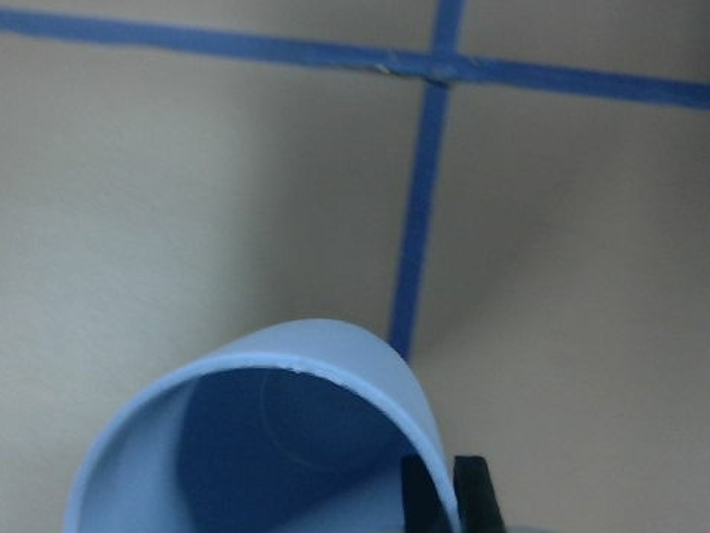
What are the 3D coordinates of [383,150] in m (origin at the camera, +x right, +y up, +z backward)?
(0.011, 0.044, -0.263)

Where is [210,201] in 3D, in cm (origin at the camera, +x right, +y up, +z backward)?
(-5.6, 2.5, -27.1)

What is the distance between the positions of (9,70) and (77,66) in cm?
2.5

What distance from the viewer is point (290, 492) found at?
0.758 ft

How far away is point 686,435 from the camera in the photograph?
0.284m

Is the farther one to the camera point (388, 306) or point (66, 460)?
point (66, 460)

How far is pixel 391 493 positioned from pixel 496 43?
16.3cm

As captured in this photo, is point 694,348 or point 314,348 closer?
point 314,348

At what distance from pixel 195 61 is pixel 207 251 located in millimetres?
72

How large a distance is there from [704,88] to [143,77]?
0.210 m

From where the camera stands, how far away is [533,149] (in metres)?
0.260

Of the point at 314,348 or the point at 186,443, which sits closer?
the point at 314,348

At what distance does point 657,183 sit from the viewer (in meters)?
0.260

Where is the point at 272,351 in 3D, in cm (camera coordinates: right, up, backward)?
(-1.8, -1.9, -15.4)

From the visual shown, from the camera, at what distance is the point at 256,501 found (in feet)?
0.718

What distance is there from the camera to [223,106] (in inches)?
10.32

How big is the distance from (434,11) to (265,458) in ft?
0.554

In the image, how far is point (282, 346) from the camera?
0.167 metres

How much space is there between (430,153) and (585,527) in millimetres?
174

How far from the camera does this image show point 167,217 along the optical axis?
0.897 ft

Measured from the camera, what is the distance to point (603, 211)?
0.866 ft

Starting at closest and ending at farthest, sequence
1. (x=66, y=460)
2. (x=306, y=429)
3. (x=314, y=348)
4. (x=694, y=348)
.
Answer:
1. (x=314, y=348)
2. (x=306, y=429)
3. (x=694, y=348)
4. (x=66, y=460)

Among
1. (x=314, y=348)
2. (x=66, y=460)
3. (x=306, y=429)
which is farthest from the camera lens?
(x=66, y=460)
